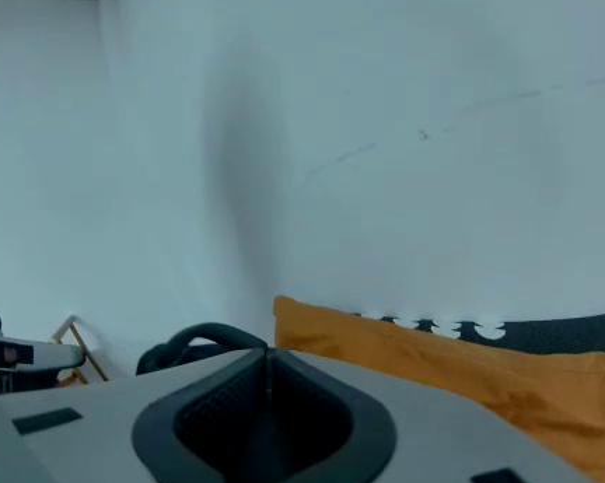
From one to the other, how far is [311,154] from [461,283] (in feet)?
1.021

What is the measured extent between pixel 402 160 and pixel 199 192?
54.1 cm

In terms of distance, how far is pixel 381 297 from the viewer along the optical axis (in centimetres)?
37.6

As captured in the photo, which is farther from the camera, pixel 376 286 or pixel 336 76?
pixel 376 286

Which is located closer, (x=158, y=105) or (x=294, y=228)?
(x=294, y=228)

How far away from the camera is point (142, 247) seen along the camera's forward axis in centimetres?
75.3

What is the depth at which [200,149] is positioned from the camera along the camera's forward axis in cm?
50.7

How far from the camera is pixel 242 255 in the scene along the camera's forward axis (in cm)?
57.5

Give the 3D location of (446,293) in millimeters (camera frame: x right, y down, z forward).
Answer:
(227, 78, 303)

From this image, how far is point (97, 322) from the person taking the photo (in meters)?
0.579

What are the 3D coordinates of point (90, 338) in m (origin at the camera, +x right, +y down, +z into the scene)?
(-0.824, 0.381, 0.547)

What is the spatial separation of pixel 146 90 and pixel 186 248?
0.631 metres

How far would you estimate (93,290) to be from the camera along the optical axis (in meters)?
0.584

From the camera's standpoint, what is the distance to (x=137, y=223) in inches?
29.41

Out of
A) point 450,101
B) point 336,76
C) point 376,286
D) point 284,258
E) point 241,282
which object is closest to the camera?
point 450,101

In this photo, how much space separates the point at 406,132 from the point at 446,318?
29.1cm

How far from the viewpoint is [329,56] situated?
26.7cm

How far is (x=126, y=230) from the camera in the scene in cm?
70.9

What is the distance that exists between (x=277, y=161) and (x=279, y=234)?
6.08 inches

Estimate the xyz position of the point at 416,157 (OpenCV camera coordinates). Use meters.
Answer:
(0.155, -0.112, 0.265)

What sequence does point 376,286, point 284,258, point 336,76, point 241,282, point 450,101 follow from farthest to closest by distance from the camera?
point 241,282 → point 284,258 → point 376,286 → point 336,76 → point 450,101

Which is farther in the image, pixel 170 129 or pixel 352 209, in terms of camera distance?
pixel 170 129

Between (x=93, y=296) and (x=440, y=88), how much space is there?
1.124 metres
